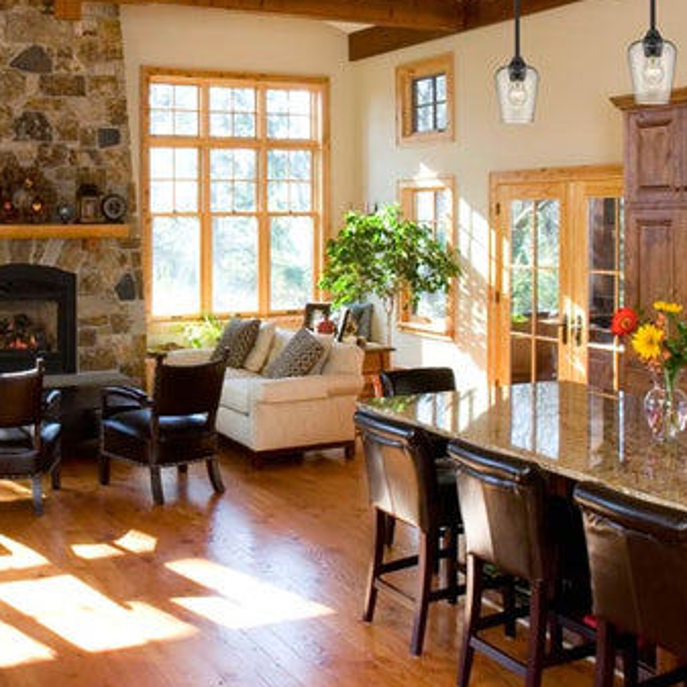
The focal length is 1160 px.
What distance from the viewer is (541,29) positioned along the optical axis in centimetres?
828

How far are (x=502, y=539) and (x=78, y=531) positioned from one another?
335cm

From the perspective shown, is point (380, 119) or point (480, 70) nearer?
point (480, 70)

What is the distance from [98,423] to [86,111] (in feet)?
11.0

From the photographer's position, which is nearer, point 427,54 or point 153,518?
point 153,518

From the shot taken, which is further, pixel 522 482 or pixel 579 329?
pixel 579 329

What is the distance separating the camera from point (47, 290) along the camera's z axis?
392 inches

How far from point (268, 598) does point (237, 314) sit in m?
5.47

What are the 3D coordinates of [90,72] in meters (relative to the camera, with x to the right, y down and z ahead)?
(-2.13, -2.30, 9.95)

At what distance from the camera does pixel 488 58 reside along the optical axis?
8946 millimetres

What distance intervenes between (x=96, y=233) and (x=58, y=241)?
359mm

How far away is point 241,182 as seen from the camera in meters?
10.9

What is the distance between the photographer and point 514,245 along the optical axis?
8.73 metres

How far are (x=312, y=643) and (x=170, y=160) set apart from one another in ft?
21.7

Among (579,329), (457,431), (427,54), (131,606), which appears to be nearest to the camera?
(457,431)

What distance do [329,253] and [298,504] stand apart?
3.52m

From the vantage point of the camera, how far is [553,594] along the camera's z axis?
3960 mm

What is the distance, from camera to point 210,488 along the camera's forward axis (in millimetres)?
7530

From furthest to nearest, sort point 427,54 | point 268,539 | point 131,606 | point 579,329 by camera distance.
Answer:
1. point 427,54
2. point 579,329
3. point 268,539
4. point 131,606

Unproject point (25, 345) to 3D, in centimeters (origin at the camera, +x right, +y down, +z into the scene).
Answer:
(-257, -1, 991)

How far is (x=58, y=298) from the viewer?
10.00 meters

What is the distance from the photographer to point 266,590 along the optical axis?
5.46m

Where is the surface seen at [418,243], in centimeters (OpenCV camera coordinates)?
(62, -83, 959)
